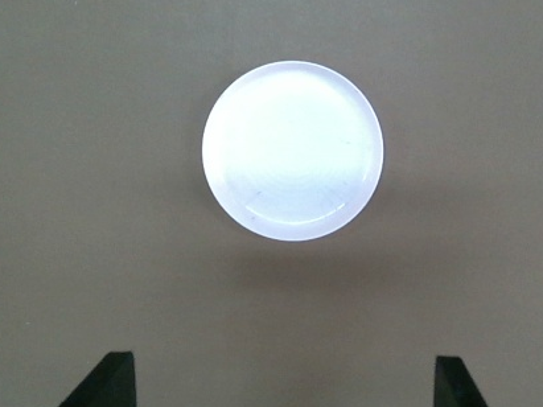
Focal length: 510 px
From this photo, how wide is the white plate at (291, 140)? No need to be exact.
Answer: Roughly 18cm.
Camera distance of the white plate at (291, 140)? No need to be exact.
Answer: Estimated at 54cm.
